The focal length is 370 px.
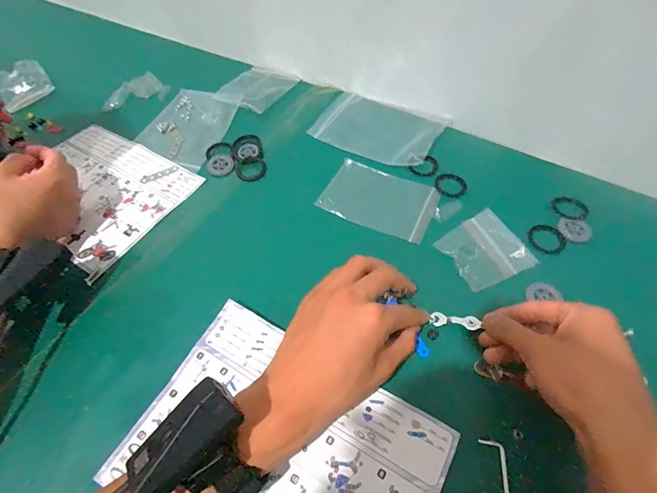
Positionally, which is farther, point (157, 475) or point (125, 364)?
point (125, 364)

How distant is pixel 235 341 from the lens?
33.7 cm

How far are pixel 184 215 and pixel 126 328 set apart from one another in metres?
0.140

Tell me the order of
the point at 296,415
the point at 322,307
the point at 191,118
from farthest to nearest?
the point at 191,118 > the point at 322,307 > the point at 296,415

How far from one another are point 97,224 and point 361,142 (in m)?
0.341

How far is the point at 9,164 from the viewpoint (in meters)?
0.360

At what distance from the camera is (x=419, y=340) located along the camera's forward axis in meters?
0.337

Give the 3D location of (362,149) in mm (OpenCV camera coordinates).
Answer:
(45, -129, 488)

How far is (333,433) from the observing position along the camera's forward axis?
0.981 ft

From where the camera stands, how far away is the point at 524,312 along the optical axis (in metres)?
0.317

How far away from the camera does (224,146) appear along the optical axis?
1.651 ft

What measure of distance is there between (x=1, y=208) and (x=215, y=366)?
0.251 m

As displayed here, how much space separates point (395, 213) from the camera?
1.399 ft

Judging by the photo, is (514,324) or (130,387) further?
(130,387)

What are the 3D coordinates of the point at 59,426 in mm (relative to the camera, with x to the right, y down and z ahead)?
(-241, 161, 329)

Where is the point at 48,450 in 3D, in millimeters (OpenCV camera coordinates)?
(-243, 177, 318)

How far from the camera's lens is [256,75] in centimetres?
56.5

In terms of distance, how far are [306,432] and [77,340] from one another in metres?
0.249

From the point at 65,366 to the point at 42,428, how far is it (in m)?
0.052

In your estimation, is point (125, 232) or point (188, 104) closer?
point (125, 232)

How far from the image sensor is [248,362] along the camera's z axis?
0.330 metres

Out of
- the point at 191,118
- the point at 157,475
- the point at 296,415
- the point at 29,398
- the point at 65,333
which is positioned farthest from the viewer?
the point at 191,118

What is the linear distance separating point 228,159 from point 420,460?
40.1cm
